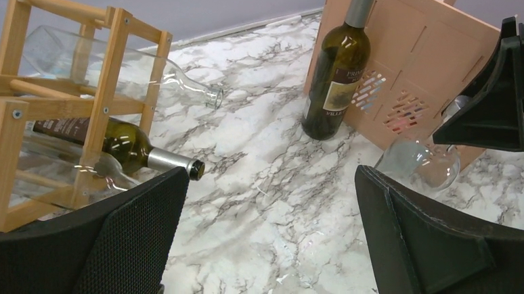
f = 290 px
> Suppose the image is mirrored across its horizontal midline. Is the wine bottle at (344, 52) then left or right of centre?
right
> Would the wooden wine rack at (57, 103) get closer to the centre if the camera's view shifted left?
yes
